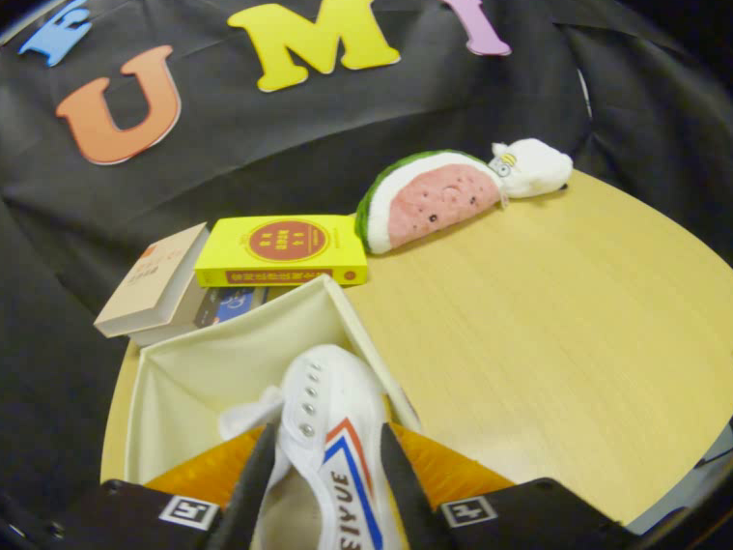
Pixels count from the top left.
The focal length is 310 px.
1. farther from camera: the open storage box at (192, 373) than point (360, 296)? Write 1 for yes and 0 for no.
0
2. If I'm looking through this camera, how far away is point (79, 218)? Reply in plain English.
Approximately 509mm.
3. Give me the range from the camera to point (172, 171). Reply in plain English.
It's 569mm away.
